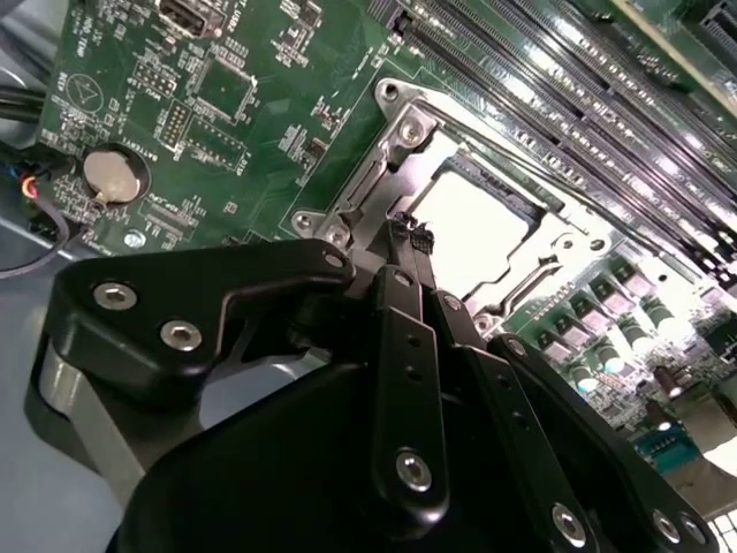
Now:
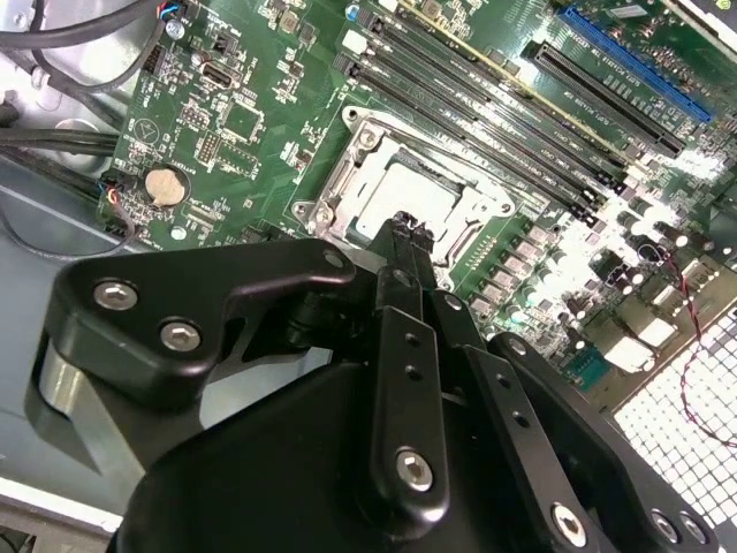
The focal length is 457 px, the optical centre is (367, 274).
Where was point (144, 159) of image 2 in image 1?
[84, 134]
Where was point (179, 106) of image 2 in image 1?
[130, 59]
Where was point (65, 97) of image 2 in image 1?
out of view
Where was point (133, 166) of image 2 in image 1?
[68, 142]
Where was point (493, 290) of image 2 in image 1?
[560, 350]
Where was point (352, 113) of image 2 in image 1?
[391, 90]
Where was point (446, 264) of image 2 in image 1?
[500, 311]
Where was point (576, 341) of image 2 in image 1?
[656, 416]
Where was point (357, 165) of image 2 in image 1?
[391, 168]
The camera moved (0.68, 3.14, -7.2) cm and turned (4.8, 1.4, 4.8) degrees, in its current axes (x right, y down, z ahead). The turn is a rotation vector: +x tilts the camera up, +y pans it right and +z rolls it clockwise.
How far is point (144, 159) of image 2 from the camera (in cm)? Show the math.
In image 1: (84, 134)
Lens distortion: small
With the camera's turn undone = (84, 134) rotated by (-4.8, -1.4, -4.8) degrees = (65, 197)
Parallax in x = 65 − 144 = -79 px
Pixels from centre = 65 − 367 = -302 px
Depth = (focal length × move right − pixels from centre × move ahead) / parallax = (457 × 0.68 − (-302) × (-7.2)) / (-79) = (310.76 − 2174.4) / (-79) = -1863.64 / (-79) = 23.6 cm
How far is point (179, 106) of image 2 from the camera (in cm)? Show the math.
In image 1: (130, 59)
Lens distortion: small
With the camera's turn undone = (130, 59) rotated by (-4.8, -1.4, -4.8) degrees = (108, 122)
Parallax in x = 108 − 179 = -71 px
Pixels from centre = 108 − 367 = -259 px
Depth = (focal length × move right − pixels from centre × move ahead) / parallax = (457 × 0.68 − (-259) × (-7.2)) / (-71) = (310.76 − 1864.8) / (-71) = -1554.04 / (-71) = 21.9 cm
